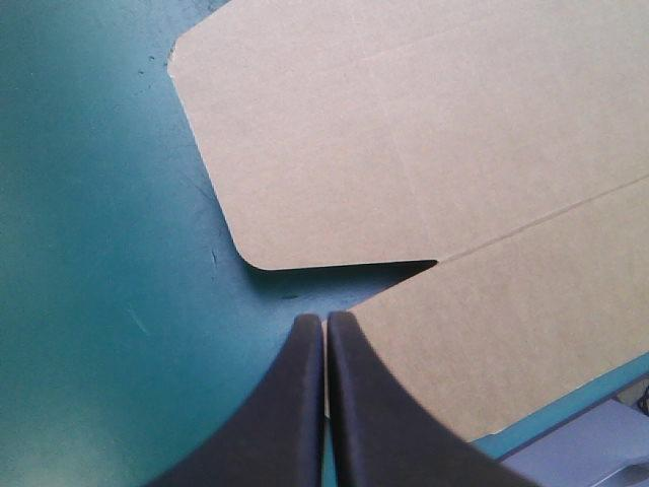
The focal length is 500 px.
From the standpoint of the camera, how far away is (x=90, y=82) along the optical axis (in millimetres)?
335

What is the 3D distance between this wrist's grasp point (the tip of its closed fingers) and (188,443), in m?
0.192

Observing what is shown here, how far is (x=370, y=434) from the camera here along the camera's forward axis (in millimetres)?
70

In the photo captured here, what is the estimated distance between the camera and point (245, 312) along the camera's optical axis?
0.296 m

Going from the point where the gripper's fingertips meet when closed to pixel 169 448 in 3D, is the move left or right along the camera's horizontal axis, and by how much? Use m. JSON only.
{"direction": "left", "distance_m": 0.082}

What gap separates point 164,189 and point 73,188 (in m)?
0.055

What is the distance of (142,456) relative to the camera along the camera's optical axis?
0.884 feet

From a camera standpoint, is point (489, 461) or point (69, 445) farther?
point (69, 445)

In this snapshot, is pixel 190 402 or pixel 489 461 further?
pixel 190 402

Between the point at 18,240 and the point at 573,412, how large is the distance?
13.35 inches

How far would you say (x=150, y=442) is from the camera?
27.2cm

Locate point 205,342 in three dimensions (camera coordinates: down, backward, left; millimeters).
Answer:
(71, -289, 66)

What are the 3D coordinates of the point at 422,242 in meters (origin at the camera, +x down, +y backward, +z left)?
(0.014, -0.290, -0.059)

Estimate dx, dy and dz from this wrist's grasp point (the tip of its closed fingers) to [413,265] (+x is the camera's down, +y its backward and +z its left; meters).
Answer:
(-0.003, -0.188, -0.056)

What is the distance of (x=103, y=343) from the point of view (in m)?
0.286

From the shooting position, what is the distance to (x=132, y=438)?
0.272 meters

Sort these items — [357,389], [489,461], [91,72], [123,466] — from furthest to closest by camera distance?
[91,72] > [123,466] > [357,389] > [489,461]

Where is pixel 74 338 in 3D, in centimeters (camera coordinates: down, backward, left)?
(6.8, -28.5, 13.8)

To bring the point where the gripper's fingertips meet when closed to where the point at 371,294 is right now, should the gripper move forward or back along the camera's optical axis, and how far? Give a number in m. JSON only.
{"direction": "forward", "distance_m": 0.185}

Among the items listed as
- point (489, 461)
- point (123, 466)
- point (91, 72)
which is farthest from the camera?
point (91, 72)

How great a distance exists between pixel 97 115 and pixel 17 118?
0.161 ft

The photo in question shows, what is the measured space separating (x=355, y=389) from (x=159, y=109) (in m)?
0.292

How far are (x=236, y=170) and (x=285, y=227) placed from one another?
4.6cm

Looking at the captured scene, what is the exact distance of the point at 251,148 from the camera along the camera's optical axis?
0.988ft

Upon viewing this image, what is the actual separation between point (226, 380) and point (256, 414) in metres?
0.221

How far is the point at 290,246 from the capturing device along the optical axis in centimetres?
28.9
